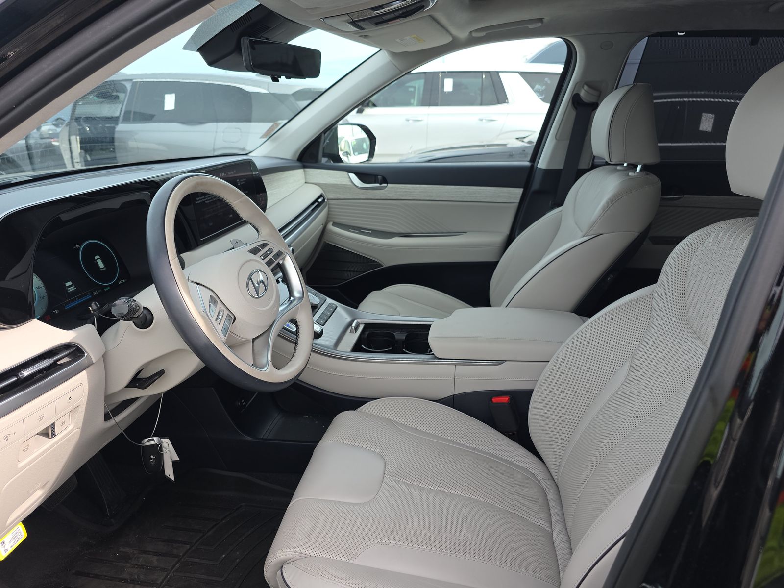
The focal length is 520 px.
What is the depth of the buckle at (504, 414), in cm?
110.8
